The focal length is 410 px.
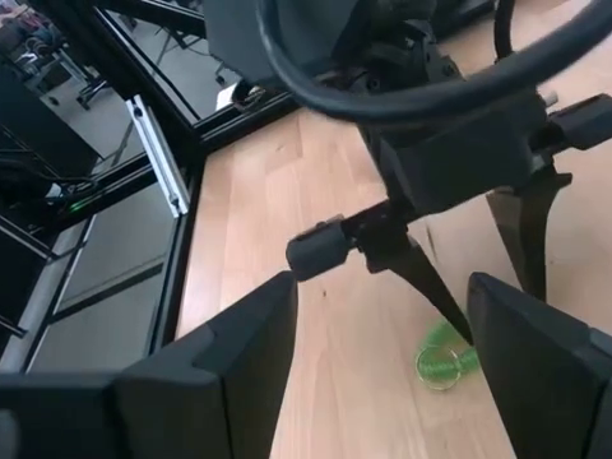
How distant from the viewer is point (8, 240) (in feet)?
8.796

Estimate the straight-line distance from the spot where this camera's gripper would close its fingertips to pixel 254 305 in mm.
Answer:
39

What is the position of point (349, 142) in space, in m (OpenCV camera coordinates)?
(0.046, -0.089, 0.418)

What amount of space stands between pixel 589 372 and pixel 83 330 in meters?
2.318

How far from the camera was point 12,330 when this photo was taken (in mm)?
2347

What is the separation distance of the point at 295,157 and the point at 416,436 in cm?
31.2

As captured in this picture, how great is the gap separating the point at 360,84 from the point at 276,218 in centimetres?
21.8

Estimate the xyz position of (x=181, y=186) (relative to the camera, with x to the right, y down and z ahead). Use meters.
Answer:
(-0.143, -0.050, 0.495)

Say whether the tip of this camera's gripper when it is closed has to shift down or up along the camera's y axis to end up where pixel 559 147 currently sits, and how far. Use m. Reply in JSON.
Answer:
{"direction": "up", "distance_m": 0.058}

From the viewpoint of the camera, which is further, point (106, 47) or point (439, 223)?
point (106, 47)

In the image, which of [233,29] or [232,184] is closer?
[233,29]

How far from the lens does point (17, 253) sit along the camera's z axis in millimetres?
2684

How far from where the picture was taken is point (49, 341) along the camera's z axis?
84.31 inches

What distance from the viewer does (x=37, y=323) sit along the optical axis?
2326mm

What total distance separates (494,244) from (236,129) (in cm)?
37.7

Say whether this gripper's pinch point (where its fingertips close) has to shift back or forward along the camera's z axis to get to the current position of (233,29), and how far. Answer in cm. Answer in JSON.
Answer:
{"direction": "forward", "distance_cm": 3.9}

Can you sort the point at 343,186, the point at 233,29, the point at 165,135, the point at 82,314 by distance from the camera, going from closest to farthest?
the point at 233,29, the point at 343,186, the point at 165,135, the point at 82,314

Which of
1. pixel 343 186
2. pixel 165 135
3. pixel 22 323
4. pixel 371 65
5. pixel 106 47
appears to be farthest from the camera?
pixel 22 323

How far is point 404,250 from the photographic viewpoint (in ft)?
0.674

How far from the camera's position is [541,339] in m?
0.069

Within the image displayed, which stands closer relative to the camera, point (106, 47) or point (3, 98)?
point (106, 47)

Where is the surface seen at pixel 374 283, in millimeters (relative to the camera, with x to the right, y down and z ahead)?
(49, 38, 288)

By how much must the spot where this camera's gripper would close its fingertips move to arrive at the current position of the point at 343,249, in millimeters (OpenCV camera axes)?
(-2, -8, 93)

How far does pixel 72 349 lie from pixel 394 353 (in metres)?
2.125

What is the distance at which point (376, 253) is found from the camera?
20.5cm

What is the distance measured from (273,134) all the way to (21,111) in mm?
3412

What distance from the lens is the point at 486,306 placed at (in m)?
0.090
